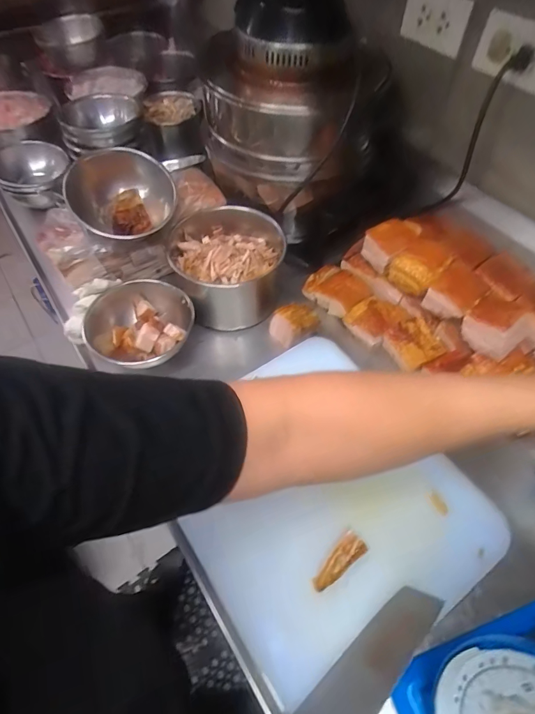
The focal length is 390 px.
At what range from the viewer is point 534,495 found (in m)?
0.574

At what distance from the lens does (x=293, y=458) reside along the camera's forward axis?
0.941ft

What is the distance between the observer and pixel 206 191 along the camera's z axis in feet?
2.328

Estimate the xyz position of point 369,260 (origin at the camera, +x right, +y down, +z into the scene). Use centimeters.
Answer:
(18.1, -17.2, 70.1)

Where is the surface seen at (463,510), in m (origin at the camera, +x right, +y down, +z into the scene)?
(0.252, 0.197, 0.506)

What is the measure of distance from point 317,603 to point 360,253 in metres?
0.565

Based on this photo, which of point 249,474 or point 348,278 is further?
point 348,278

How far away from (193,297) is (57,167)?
51.3 cm

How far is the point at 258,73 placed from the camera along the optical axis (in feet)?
1.967

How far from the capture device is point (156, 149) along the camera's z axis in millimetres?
997

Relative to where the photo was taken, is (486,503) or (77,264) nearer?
(486,503)

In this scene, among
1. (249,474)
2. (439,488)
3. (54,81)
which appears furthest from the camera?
(54,81)

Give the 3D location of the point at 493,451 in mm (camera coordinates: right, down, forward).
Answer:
(343, 144, 598)

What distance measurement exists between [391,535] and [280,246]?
0.490 metres

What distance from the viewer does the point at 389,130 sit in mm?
650

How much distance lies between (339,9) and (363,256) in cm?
35.7

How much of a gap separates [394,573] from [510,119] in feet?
2.166

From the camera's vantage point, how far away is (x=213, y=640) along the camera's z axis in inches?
44.09

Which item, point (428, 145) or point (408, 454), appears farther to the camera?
point (428, 145)

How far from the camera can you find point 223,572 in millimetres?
498

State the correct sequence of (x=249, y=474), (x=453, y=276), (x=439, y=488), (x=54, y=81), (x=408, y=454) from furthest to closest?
(x=54, y=81), (x=453, y=276), (x=439, y=488), (x=408, y=454), (x=249, y=474)

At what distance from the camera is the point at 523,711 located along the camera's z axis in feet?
1.109

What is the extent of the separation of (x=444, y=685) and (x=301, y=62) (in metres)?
0.794
